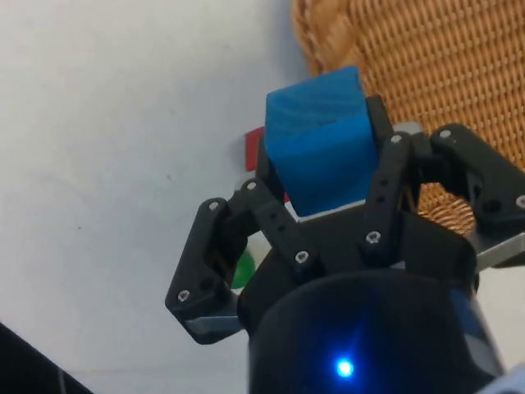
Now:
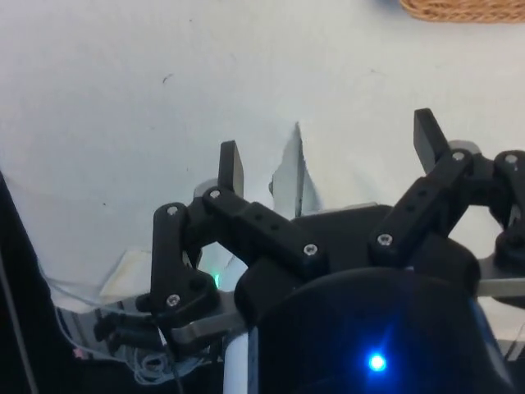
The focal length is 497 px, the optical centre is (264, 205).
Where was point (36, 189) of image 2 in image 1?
out of view
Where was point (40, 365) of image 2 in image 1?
out of view
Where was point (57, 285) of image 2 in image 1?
out of view
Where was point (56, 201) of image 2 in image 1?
out of view
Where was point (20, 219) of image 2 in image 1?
out of view
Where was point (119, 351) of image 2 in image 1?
out of view
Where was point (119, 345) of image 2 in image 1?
out of view
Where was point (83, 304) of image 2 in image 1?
out of view
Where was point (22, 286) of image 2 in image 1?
out of view
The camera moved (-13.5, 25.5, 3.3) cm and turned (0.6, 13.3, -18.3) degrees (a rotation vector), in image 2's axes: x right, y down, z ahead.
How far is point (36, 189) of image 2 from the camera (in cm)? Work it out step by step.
In image 1: out of view, so can't triangulate
Depth by eye ≈ 65.8 cm
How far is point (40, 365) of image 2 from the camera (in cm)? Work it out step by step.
In image 1: out of view, so can't triangulate
Depth by eye ≈ 90.7 cm
